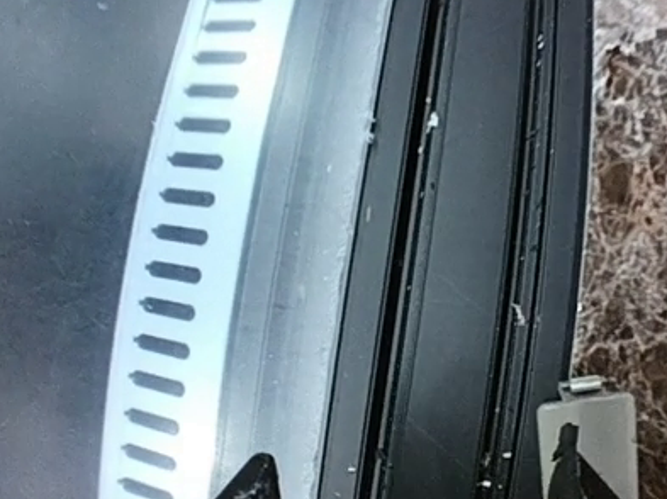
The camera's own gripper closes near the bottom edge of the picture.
**Question:** lateral offset of the perforated white strip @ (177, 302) from the gripper fingers?
A. left 66 mm
B. right 66 mm
**Answer:** A.

**Question:** What distance along the pointing axis separates the jaws from the perforated white strip?
A. 60 mm
B. 121 mm
C. 29 mm
D. 247 mm
**Answer:** A.

